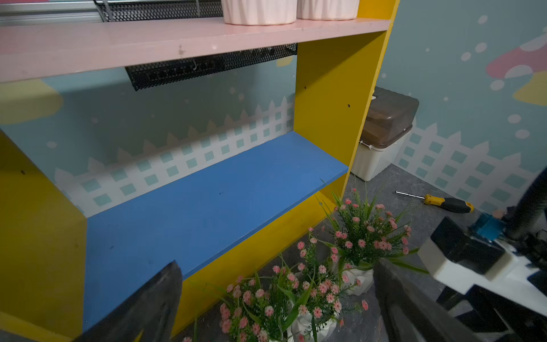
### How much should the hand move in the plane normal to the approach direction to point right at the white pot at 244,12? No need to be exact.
1 in to the left; 5 in up

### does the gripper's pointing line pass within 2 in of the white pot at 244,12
no

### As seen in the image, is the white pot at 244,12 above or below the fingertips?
above

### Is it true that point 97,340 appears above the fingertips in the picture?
no

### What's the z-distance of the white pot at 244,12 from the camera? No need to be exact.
roughly 8 in

